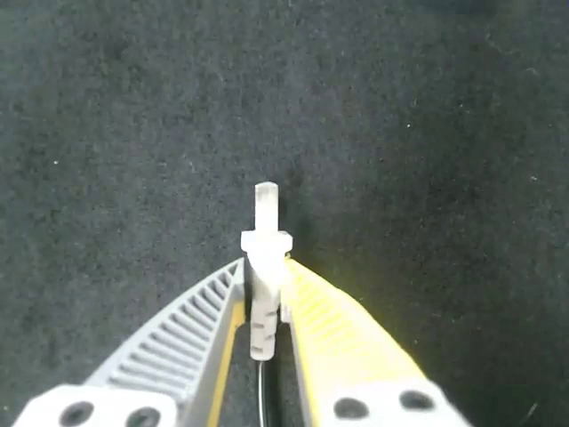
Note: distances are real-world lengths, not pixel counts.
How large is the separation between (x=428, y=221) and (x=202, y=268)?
80 millimetres

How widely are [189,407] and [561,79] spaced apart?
161 millimetres

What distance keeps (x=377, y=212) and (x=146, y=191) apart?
8.1cm

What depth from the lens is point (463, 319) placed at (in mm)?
137

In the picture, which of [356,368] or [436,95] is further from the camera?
[436,95]

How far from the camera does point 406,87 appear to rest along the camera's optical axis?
0.474 feet

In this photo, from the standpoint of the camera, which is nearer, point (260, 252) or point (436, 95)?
point (260, 252)

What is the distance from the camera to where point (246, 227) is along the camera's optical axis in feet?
0.457

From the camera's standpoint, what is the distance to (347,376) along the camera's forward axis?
0.080 meters

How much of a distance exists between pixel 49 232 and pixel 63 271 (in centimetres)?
1.4

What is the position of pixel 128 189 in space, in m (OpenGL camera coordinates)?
(-0.051, 0.007, -0.140)

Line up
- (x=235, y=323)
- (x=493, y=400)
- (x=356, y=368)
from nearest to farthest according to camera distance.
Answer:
(x=356, y=368)
(x=235, y=323)
(x=493, y=400)

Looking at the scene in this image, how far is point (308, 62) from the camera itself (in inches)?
5.70

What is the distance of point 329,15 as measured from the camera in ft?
0.480

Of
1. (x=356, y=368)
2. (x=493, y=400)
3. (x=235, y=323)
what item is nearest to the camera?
(x=356, y=368)

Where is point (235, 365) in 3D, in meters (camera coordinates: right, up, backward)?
(-0.013, -0.052, -0.134)

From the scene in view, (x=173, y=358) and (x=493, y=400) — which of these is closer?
(x=173, y=358)

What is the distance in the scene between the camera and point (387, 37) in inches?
5.74

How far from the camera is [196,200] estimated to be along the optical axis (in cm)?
14.0

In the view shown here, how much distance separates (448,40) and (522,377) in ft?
0.392

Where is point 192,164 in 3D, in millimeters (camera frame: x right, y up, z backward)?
(-29, 16, -141)

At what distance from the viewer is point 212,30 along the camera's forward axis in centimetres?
14.5

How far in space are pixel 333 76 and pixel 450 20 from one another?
47 mm
